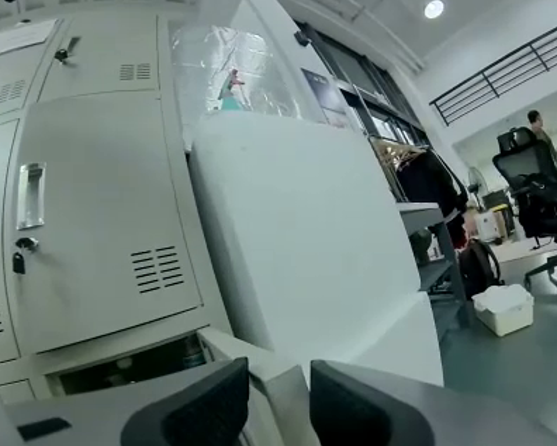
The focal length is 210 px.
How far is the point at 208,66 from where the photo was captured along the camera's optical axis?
56.6cm

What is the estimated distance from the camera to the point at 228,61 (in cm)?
63.1

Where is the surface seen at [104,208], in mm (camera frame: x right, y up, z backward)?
(-259, 28, -268)

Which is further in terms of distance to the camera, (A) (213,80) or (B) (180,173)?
(A) (213,80)

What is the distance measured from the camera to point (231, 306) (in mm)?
322

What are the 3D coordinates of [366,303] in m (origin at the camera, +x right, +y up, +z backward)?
(0.182, -0.161, -0.395)

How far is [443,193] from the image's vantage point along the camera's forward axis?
173.8cm

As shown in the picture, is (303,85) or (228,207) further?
(303,85)

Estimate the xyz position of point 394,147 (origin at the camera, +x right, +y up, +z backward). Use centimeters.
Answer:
(104.7, 71.5, -177.6)

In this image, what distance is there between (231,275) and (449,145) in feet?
19.392

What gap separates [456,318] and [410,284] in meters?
1.040

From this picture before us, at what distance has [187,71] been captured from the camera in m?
0.507

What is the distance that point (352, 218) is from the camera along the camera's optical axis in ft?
1.500

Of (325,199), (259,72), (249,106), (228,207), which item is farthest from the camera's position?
(259,72)

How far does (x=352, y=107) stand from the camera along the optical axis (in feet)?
8.580

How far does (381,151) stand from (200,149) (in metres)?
1.921

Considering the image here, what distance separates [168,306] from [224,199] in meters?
0.185

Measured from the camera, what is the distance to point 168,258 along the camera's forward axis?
30.0 cm

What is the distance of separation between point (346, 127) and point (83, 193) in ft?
5.865

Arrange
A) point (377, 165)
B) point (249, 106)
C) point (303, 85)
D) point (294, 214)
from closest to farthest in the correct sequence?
point (294, 214) < point (249, 106) < point (377, 165) < point (303, 85)

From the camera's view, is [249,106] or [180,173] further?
[249,106]

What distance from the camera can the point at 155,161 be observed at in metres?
0.338

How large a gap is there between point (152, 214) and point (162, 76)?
0.343 metres
